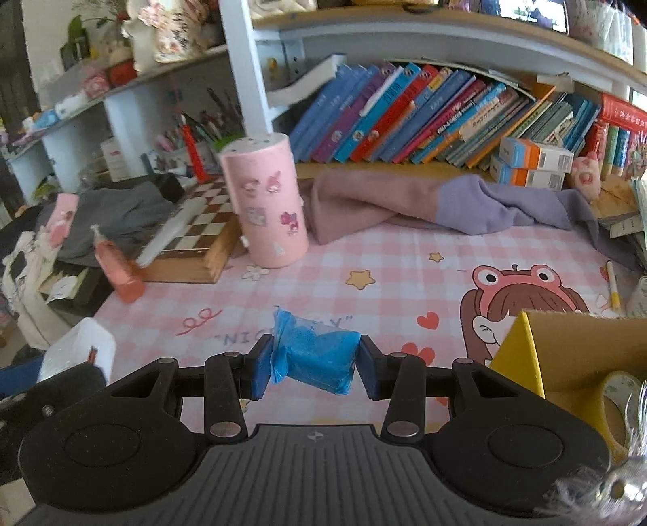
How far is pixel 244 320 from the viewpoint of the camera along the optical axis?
33.7 centimetres

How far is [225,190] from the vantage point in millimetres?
508

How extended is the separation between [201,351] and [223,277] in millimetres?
119

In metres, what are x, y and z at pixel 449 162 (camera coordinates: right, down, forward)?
(0.255, -0.200, 0.499)

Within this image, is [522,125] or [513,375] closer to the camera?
[513,375]

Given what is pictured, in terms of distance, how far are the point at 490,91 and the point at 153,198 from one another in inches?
24.90

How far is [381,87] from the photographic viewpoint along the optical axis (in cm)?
43.2

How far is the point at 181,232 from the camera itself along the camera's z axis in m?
0.421

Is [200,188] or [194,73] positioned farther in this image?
[194,73]

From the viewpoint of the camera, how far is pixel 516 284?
0.318 metres

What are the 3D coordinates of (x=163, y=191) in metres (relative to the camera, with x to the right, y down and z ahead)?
(-0.305, -0.159, 0.548)

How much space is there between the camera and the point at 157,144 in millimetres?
691

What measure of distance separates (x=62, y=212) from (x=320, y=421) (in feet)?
2.325

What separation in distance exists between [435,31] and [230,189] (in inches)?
17.48

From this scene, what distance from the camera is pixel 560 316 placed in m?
0.148

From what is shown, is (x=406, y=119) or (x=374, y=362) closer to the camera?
(x=374, y=362)

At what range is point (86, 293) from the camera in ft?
1.318

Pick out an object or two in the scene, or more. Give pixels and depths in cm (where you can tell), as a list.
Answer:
- yellow cardboard box (574, 352)
- pen (613, 287)
- charger (81, 344)
- pink stickered cylinder (267, 206): 34.0 cm
- small blue plastic-wrapped packet (316, 354): 12.5 cm
- leaning pink spray bottle (117, 271): 36.8 cm
